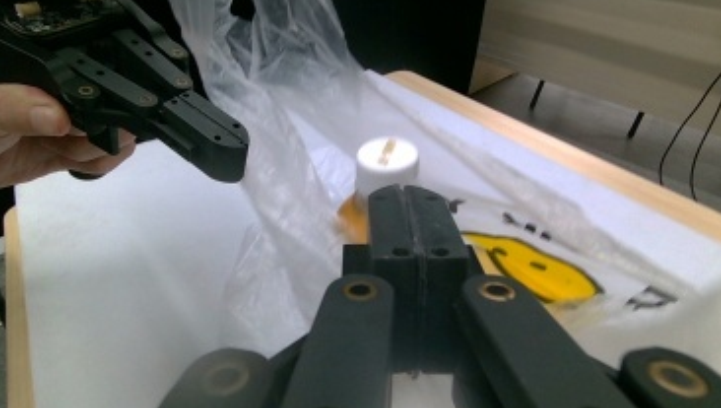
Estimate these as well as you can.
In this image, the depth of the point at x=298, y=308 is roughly 0.341 m.
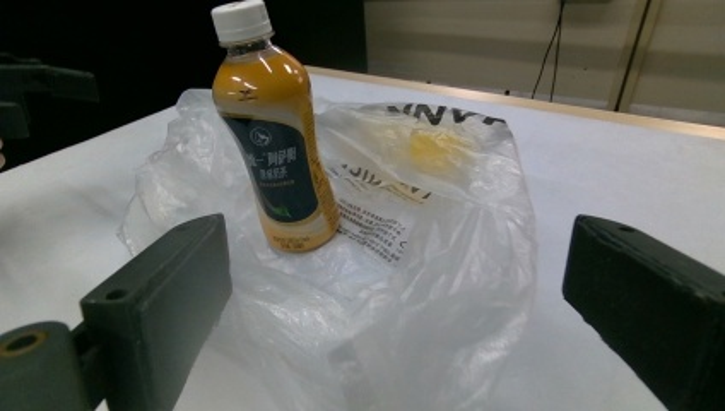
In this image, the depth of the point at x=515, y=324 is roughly 0.210 m.
